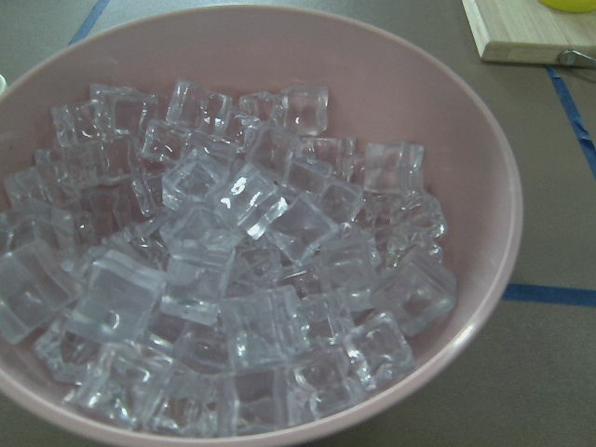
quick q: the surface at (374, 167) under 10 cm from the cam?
no
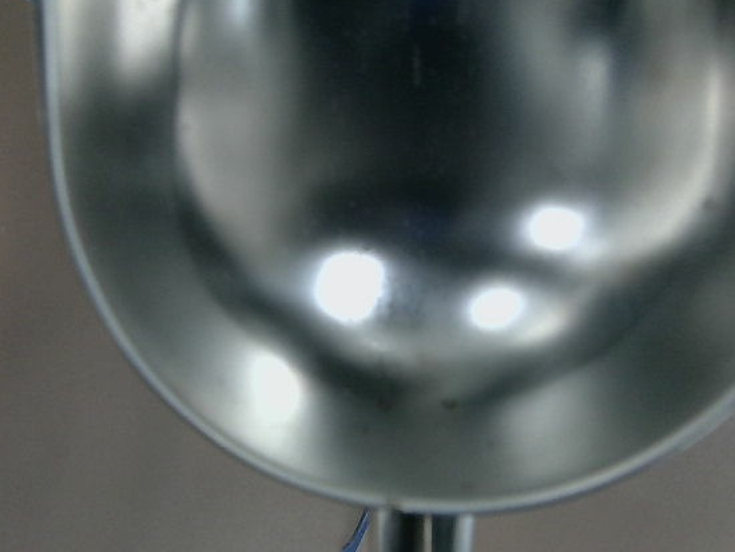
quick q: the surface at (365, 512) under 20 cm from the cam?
no
